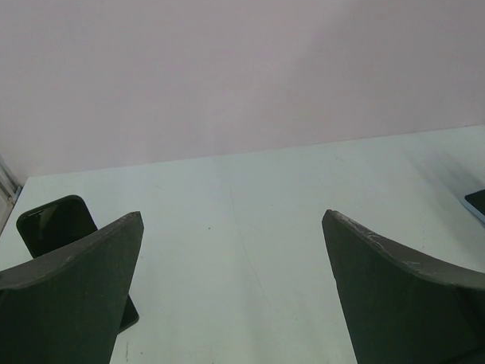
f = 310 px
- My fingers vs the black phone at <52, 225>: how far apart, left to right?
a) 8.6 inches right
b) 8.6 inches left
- b
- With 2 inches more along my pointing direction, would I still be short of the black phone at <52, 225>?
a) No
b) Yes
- b
